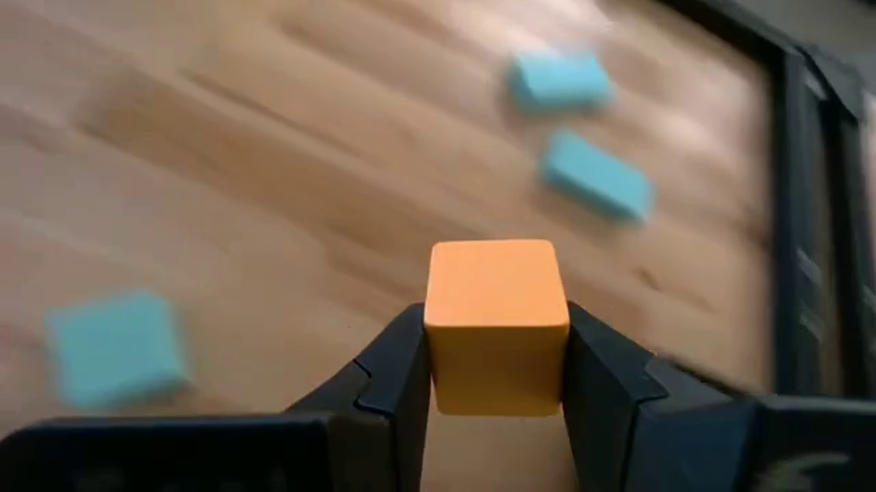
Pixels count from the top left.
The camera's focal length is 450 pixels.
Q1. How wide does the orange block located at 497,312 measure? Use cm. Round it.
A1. Probably around 3cm.

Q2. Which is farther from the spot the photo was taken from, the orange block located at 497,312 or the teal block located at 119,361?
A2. The farther one is the teal block.

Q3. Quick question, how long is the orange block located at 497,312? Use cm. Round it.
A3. My estimate is 4cm.

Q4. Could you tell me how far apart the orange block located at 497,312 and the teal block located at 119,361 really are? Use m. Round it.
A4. About 0.13m apart.

